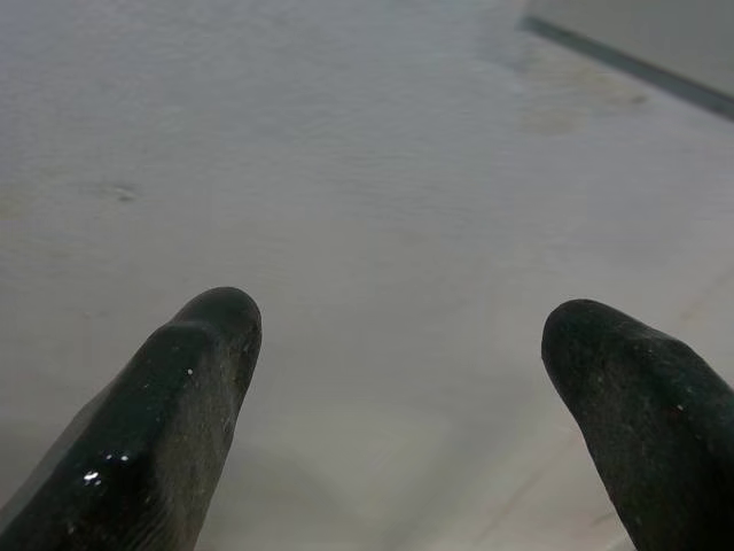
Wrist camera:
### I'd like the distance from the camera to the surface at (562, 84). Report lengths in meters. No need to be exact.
It's about 0.28 meters away.

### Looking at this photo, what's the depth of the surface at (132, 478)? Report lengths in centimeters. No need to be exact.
The surface at (132, 478) sits about 5 centimeters away.

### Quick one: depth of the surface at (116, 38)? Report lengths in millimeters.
241 millimeters or so.

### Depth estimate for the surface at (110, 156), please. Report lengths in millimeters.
The depth is 279 millimeters.

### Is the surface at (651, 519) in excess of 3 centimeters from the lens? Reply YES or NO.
YES

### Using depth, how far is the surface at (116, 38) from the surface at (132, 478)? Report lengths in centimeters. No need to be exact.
roughly 26 centimeters

